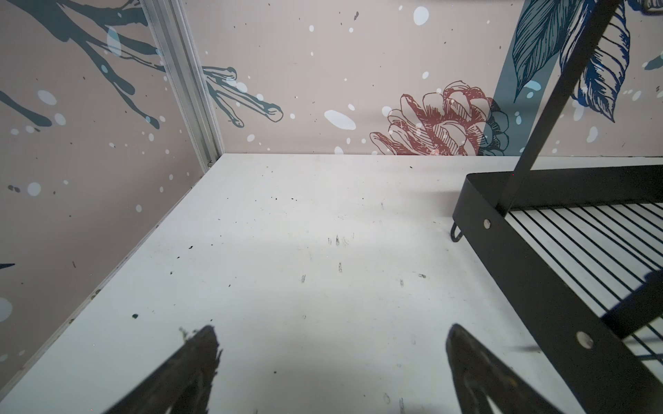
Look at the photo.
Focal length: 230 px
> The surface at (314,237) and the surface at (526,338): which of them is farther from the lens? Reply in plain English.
Between the surface at (314,237) and the surface at (526,338), the object deeper in the scene is the surface at (314,237).
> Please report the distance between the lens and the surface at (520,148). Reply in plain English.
The range from the camera to the surface at (520,148) is 0.462 m.
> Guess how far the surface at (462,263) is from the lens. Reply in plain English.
The distance between the camera and the surface at (462,263) comes out to 0.248 m.
